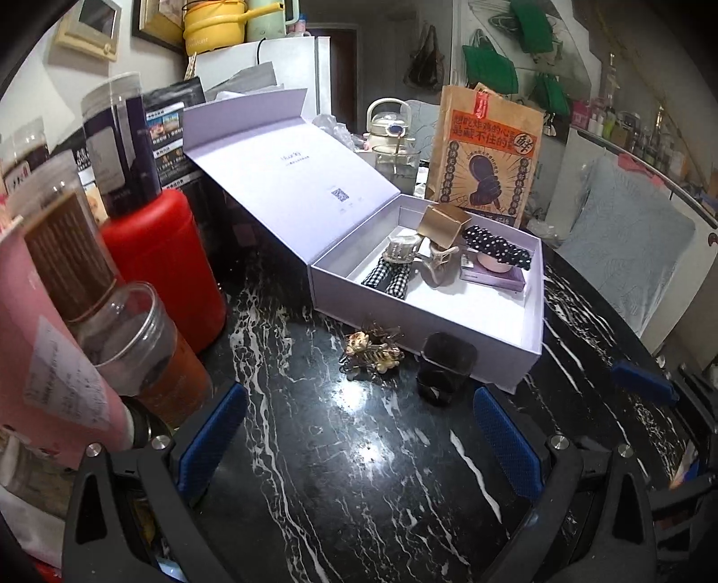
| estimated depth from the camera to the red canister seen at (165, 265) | 0.18 meters |
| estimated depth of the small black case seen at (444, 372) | 0.20 meters |
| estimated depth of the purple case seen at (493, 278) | 0.32 meters |
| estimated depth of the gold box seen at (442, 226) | 0.29 meters |
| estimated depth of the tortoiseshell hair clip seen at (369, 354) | 0.23 meters |
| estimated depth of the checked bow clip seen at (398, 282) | 0.30 meters |
